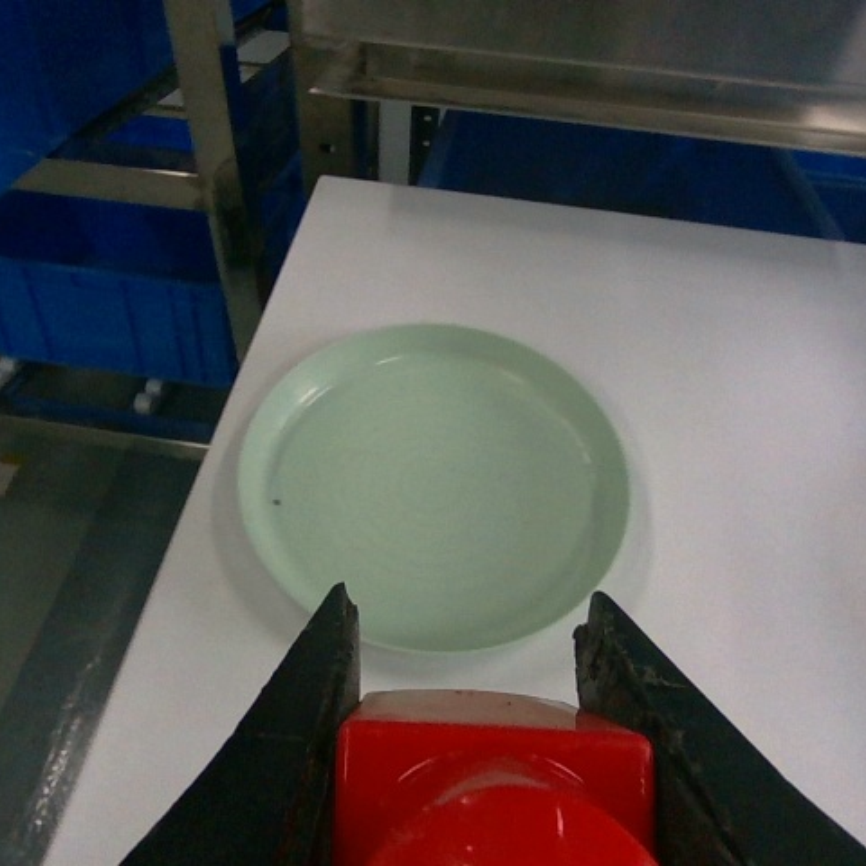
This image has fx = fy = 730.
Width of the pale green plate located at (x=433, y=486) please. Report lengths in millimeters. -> 178 mm.
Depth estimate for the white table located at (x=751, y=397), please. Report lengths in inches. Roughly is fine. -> 15 in.
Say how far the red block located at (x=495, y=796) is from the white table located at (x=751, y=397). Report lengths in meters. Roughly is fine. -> 0.38 m.
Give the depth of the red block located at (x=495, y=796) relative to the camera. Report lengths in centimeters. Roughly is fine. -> 6 cm.
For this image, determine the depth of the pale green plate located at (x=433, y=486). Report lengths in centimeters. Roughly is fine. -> 35 cm.
